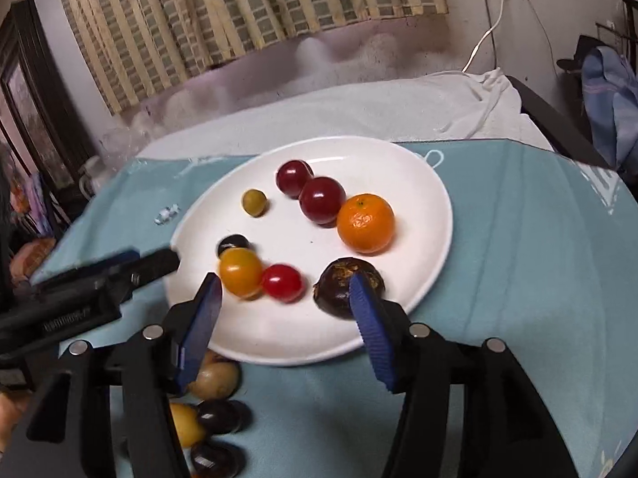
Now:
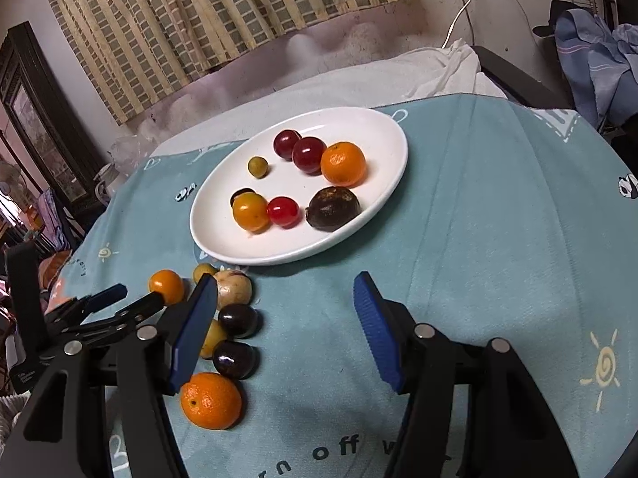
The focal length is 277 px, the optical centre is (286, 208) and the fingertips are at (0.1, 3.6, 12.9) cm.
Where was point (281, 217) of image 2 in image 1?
[281, 291]
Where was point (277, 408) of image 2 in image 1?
out of view
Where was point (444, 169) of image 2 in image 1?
[491, 248]
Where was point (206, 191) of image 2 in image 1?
[191, 223]
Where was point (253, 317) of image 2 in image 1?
[238, 414]
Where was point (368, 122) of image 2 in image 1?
[398, 164]
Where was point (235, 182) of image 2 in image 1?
[226, 216]
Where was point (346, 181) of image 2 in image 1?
[369, 249]
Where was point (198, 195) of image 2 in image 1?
[181, 227]
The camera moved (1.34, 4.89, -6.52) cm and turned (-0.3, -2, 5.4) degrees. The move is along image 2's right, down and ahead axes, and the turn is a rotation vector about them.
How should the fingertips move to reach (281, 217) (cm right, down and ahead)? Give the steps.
In image 1: (281, 291)
Lens distortion: small
Corrected for the turn = (281, 291) rotated by (0.3, 2, -5.4) degrees = (298, 289)
Disparity in y = 289 − 217 = 72 px
Pixels from centre = 289 − 208 = 81 px
Depth = (focal length × move down − pixels from centre × move ahead) ÷ disparity = (277 × 4.89 − 81 × (-6.52)) ÷ 72 = (1354.53 − (-528.12)) ÷ 72 = 1882.65 ÷ 72 = 26.1 cm
Right of the camera = (x − centre x) × depth ÷ focal length = (281 − 286) × 26.1 ÷ 277 = -0.5 cm
Down from the camera = (y − centre y) × depth ÷ focal length = (217 − 208) × 26.1 ÷ 277 = 0.8 cm
Offset = (right, down, depth) − fingertips = (-0.5, 0.8, 26.1) − (0.1, 3.6, 12.9) = (-0.6, -2.8, 13.2) cm
Between the fingers? no
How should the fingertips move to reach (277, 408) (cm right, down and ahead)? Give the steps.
In image 1: out of view, so can't triangulate
Depth ≈ 14.9 cm
Right of the camera ≈ -0.6 cm
Down from the camera ≈ 13.3 cm
Offset = (right, down, depth) − fingertips = (-0.6, 13.3, 14.9) − (0.1, 3.6, 12.9) = (-0.7, 9.7, 2.0) cm
Between the fingers? no
